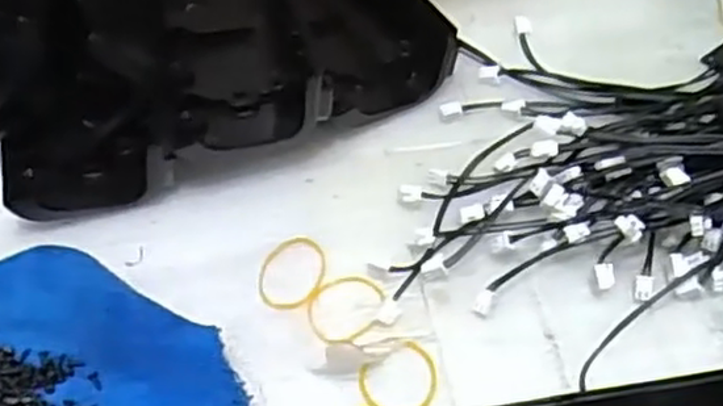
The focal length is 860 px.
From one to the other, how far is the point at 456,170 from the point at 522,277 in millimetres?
56

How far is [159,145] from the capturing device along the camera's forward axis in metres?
0.36

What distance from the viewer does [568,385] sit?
0.32m

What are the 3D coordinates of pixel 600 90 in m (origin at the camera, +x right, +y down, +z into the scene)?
(0.112, -0.053, 0.401)

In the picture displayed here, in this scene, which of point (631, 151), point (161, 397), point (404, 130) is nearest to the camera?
point (161, 397)

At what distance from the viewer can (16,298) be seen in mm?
342

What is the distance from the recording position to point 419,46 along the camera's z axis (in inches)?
15.60

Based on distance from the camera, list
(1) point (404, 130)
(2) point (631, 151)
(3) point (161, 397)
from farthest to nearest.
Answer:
(1) point (404, 130) > (2) point (631, 151) > (3) point (161, 397)

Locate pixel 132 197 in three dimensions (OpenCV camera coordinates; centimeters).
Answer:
(-9.8, -0.2, 37.6)

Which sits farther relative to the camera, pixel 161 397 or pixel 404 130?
pixel 404 130

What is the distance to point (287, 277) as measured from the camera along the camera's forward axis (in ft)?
1.14

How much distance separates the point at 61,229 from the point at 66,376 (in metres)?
0.07

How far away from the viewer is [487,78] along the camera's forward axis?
0.41 metres

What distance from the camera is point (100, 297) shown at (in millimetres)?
329

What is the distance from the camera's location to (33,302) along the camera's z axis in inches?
13.32

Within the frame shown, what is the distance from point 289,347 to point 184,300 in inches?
1.85

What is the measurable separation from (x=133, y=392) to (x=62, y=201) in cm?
10.0

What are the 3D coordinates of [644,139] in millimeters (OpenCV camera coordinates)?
(121, -27, 363)

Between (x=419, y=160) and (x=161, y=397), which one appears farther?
(x=419, y=160)

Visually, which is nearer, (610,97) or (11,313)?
(11,313)

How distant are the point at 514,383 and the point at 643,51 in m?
0.19

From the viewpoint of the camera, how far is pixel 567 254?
35.5 centimetres

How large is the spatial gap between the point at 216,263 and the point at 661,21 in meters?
0.25
